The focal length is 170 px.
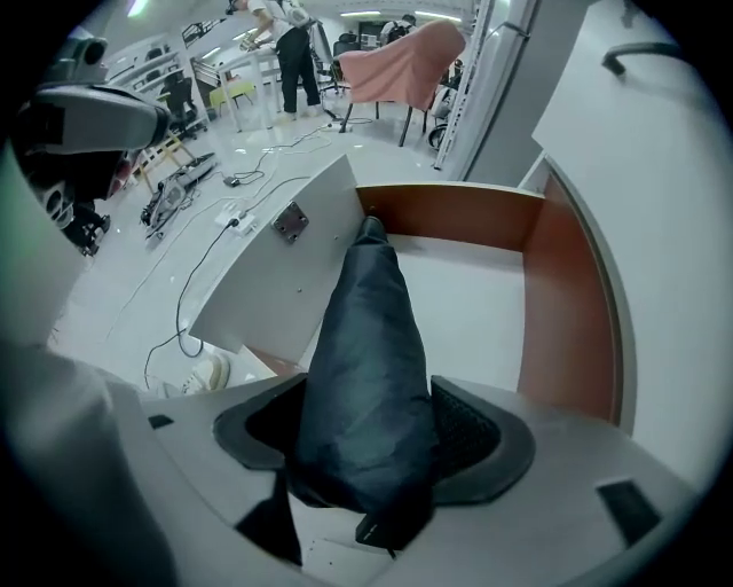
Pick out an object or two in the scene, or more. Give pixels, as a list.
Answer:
- umbrella (368, 344)

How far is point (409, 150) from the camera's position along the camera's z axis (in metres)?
0.96

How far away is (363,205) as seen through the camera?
0.931 ft

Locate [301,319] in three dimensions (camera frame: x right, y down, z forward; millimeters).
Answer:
(-90, 38, 226)

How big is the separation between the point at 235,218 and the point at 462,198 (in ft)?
2.61

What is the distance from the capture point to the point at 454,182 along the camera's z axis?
19.1 cm

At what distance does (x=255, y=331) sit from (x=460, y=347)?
0.23 metres

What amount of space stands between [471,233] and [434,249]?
63mm

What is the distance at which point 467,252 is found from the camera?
0.797ft

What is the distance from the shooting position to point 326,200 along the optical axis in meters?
0.22

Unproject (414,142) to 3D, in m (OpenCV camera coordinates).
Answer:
(0.347, -1.119, 1.030)

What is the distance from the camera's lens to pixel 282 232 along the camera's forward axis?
6.65 inches

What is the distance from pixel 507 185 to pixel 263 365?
0.69 metres

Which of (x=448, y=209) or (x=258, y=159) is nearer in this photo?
(x=448, y=209)

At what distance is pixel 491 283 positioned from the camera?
207 mm

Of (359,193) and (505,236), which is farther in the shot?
(359,193)

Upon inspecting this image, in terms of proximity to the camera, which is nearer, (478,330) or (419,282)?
(478,330)

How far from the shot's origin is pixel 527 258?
18.9 centimetres
